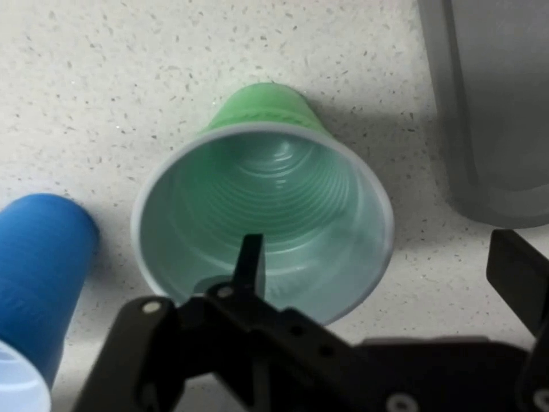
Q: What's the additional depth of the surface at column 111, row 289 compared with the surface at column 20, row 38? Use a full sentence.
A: The depth of the surface at column 111, row 289 exceeds that of the surface at column 20, row 38 by 8.8 cm.
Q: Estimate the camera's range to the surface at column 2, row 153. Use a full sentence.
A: As far as I can tell, the surface at column 2, row 153 is 25.7 cm from the camera.
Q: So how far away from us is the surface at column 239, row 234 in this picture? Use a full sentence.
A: Along the camera's viewing axis, the surface at column 239, row 234 is 20.9 cm out.
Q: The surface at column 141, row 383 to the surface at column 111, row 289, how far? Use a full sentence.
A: The real-world distance between the surface at column 141, row 383 and the surface at column 111, row 289 is approximately 24.8 cm.
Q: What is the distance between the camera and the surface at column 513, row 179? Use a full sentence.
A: The range from the camera to the surface at column 513, row 179 is 26.8 cm.
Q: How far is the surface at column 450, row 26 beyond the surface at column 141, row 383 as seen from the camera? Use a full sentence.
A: The range offset of the surface at column 450, row 26 beyond the surface at column 141, row 383 is 13.3 cm.
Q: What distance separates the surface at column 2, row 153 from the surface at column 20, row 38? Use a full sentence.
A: Measured point to point, the surface at column 2, row 153 and the surface at column 20, row 38 are 7.1 cm apart.
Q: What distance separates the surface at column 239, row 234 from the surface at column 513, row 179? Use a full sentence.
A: The vector from the surface at column 239, row 234 to the surface at column 513, row 179 has a length of 18.7 cm.
